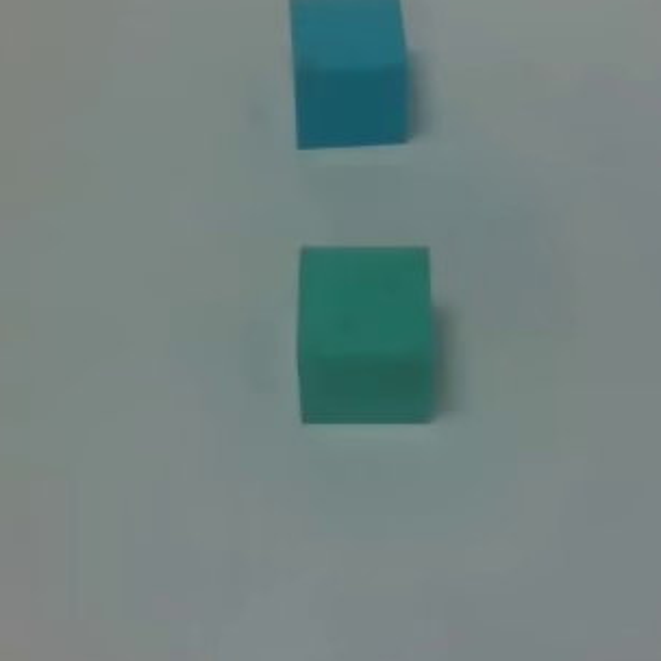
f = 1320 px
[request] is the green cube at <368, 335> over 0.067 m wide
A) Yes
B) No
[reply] B
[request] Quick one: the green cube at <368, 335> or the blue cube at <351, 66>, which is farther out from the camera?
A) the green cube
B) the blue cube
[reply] B
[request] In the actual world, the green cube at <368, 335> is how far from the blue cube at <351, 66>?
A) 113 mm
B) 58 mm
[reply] A
